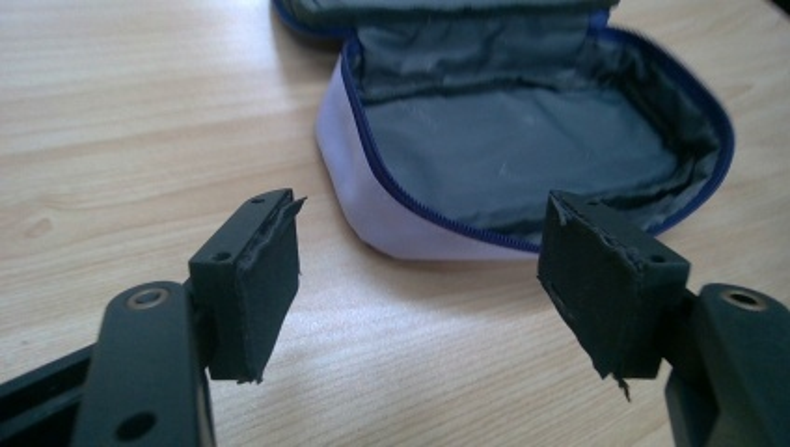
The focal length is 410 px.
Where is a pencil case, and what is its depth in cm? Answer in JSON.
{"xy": [500, 99], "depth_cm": 24.4}
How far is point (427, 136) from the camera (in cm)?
21.3
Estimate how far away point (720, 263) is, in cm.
22.6
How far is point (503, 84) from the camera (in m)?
0.251
